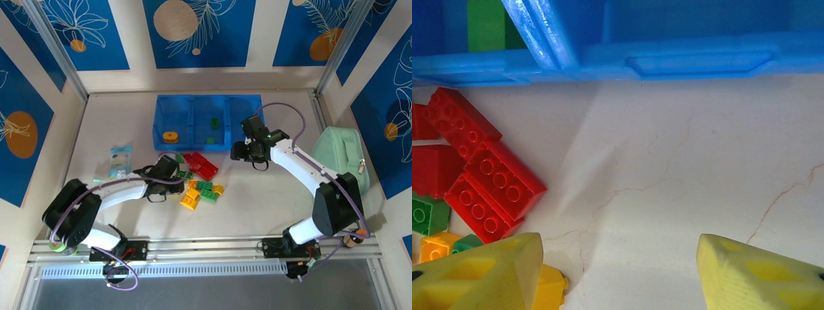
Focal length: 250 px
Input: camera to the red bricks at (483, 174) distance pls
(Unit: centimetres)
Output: 21.0cm
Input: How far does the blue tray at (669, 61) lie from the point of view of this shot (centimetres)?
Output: 14.1cm
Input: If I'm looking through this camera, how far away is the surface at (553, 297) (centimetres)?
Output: 21.0cm
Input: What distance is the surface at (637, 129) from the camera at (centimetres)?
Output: 19.8cm
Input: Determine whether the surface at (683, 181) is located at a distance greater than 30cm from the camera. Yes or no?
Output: No
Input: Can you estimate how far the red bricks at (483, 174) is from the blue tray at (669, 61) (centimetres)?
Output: 17.1cm
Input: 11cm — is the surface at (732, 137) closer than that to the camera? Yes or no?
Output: No
